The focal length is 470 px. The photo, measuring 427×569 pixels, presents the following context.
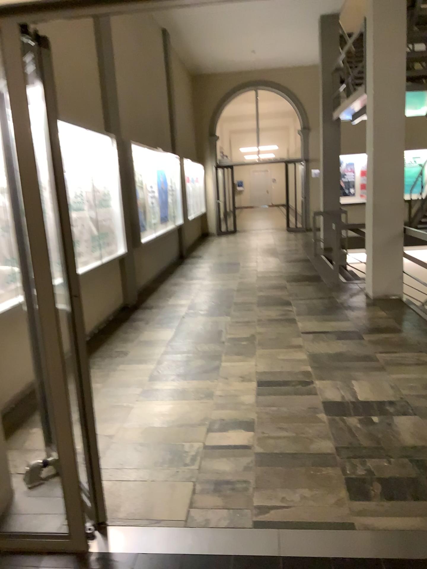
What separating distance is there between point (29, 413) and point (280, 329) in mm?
3114

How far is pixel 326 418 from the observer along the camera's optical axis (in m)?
2.99

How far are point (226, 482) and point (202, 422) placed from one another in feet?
2.16

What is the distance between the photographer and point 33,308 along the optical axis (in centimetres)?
182

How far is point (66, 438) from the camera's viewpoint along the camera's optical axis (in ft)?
6.41

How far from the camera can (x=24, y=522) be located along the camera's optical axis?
2.18 metres

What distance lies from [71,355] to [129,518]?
2.68ft

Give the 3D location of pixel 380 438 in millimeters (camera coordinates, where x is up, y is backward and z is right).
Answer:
(-917, -2717, 963)

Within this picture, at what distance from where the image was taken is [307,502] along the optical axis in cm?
220

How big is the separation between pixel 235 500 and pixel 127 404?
4.31ft

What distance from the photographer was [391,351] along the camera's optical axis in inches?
159

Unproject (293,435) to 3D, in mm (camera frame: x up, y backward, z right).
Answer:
(-933, -2803, 480)

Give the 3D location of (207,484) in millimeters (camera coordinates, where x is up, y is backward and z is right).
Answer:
(-1046, -2396, -29)

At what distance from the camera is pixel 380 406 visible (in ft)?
10.2

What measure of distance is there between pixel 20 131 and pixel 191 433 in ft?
6.51

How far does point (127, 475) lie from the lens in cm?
249

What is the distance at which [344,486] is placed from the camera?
2299 mm
